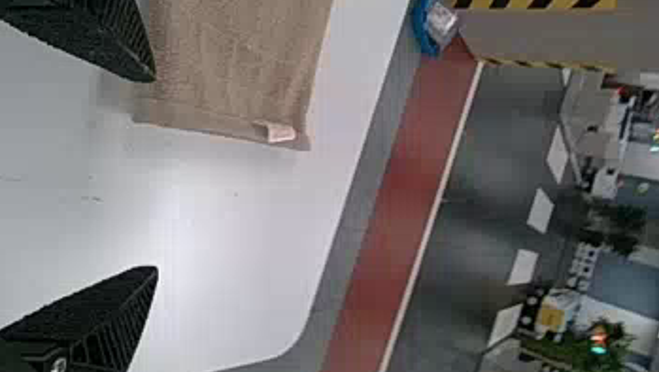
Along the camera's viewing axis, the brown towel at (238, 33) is 0.3m out.
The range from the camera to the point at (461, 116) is 3.0m.
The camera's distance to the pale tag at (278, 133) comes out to 0.3m.
